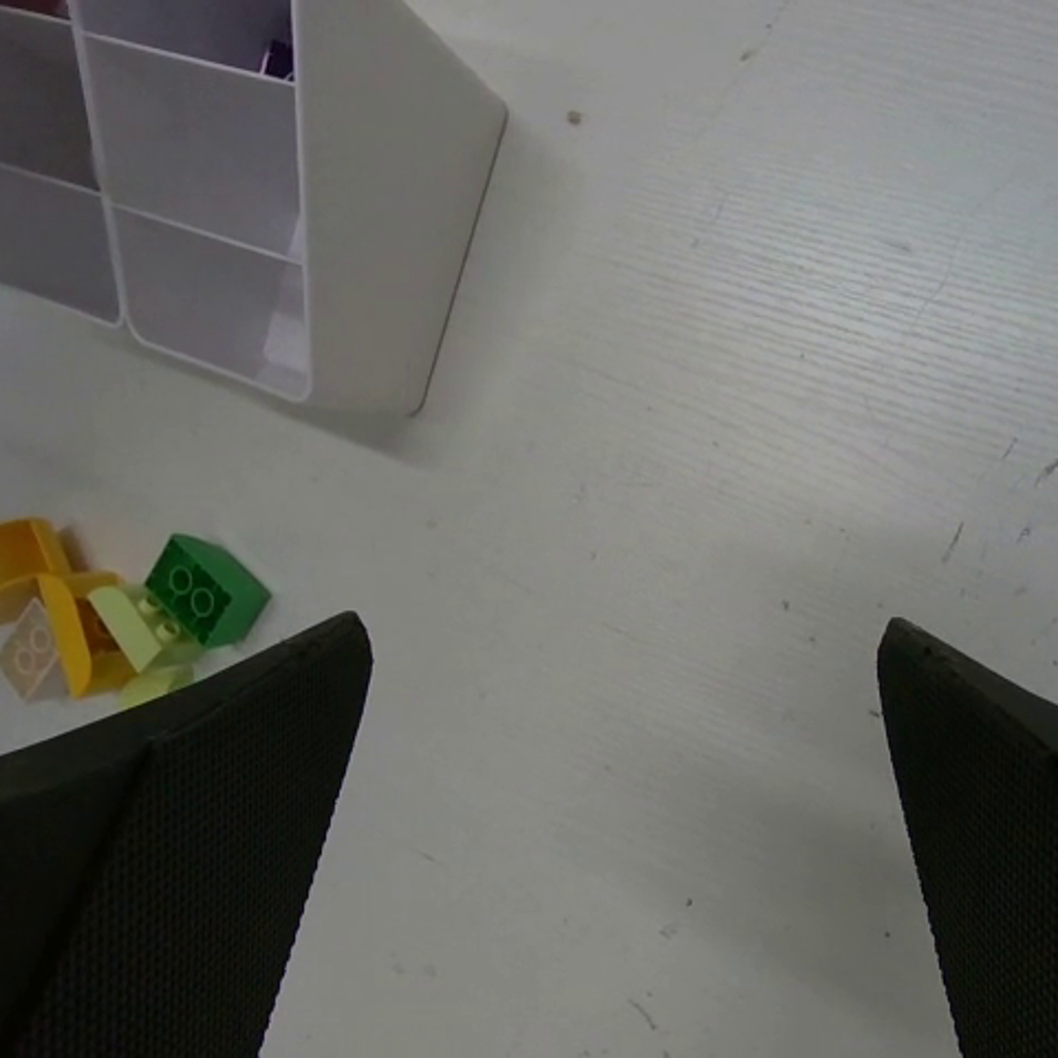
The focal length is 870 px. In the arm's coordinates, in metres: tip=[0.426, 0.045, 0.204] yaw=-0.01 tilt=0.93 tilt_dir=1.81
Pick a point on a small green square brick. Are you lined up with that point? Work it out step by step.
Small green square brick: at (212, 596)
Spot straight below the gripper: (798, 587)
Error right in the picture ≈ -0.265 m
Error up in the picture ≈ -0.010 m
Picture right, in the arm's axes = (cos(yaw), sin(yaw)) = (cos(-0.01), sin(-0.01)) = (1.000, -0.010)
Picture up, in the arm's axes = (-sin(yaw), cos(yaw)) = (0.010, 1.000)
Move = error right × picture right + error up × picture up = -0.265 × (1.000, -0.010) + (-0.010) × (0.010, 1.000) = (-0.265, -0.007) m
Goal = tip + move = (0.426, 0.045) + (-0.265, -0.007) = (0.161, 0.038) m
Length of the move = √((-0.265)² + (-0.007)²) = 0.265 m
Lined up (within 0.02 m)? 0.265 ≥ 0.02, so no
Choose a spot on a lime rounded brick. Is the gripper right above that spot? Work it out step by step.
Lime rounded brick: at (150, 638)
Spot straight below the gripper: (798, 587)
Error right in the picture ≈ -0.293 m
Error up in the picture ≈ -0.030 m
Picture right, in the arm's axes = (cos(yaw), sin(yaw)) = (cos(-0.01), sin(-0.01)) = (1.000, -0.010)
Picture up, in the arm's axes = (-sin(yaw), cos(yaw)) = (0.010, 1.000)
Move = error right × picture right + error up × picture up = -0.293 × (1.000, -0.010) + (-0.030) × (0.010, 1.000) = (-0.293, -0.027) m
Goal = tip + move = (0.426, 0.045) + (-0.293, -0.027) = (0.133, 0.018) m
Length of the move = √((-0.293)² + (-0.027)²) = 0.294 m
Lined up (within 0.02 m)? 0.294 ≥ 0.02, so no
